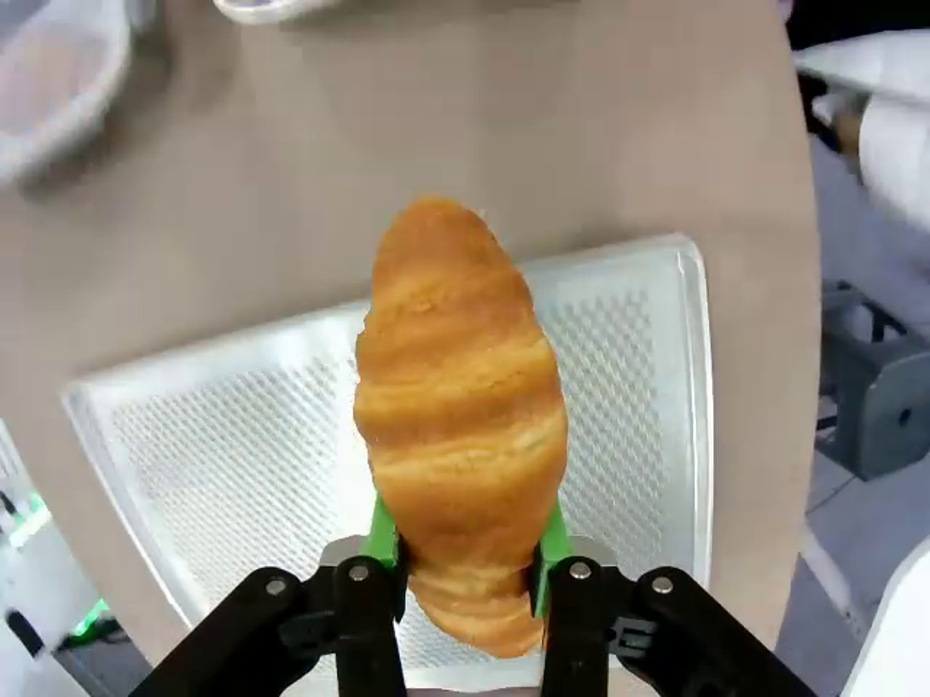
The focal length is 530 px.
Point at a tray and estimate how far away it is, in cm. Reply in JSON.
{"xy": [220, 436], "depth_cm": 30.3}
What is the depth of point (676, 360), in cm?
27.6
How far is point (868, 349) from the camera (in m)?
0.819
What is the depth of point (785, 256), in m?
0.254
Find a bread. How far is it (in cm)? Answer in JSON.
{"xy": [464, 421], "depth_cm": 11.0}
